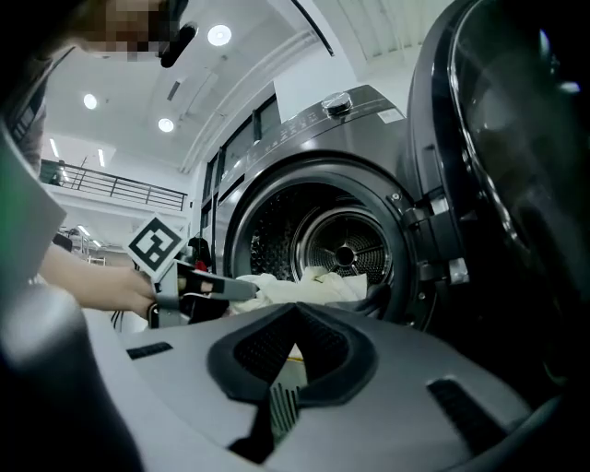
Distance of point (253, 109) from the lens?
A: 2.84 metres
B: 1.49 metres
A

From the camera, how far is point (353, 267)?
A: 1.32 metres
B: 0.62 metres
B

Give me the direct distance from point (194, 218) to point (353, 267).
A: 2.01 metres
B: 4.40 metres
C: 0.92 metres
B

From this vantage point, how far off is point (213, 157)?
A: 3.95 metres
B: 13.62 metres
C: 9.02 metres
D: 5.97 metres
A

